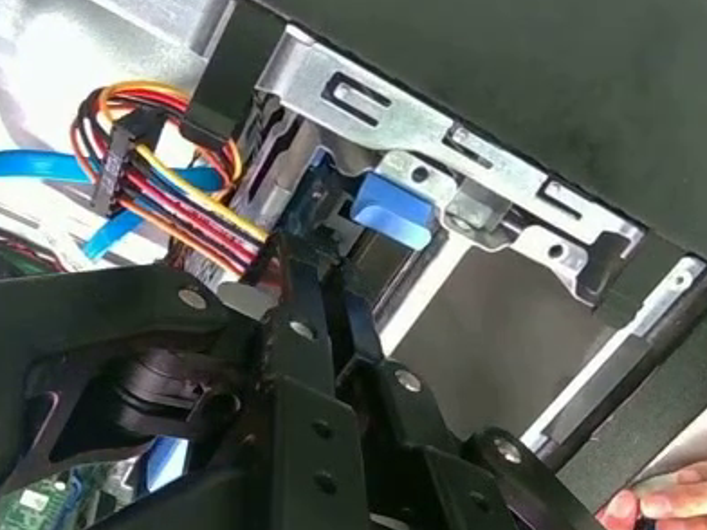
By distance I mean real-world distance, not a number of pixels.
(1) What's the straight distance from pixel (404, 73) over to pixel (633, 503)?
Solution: 361 millimeters
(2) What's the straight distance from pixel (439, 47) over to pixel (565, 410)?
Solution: 91 millimeters
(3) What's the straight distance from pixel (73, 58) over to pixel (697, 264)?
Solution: 232 millimeters
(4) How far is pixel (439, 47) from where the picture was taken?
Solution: 126 millimeters
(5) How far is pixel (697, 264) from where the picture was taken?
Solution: 157 millimeters
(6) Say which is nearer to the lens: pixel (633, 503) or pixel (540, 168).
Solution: pixel (540, 168)
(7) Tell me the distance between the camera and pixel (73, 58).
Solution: 278 millimeters
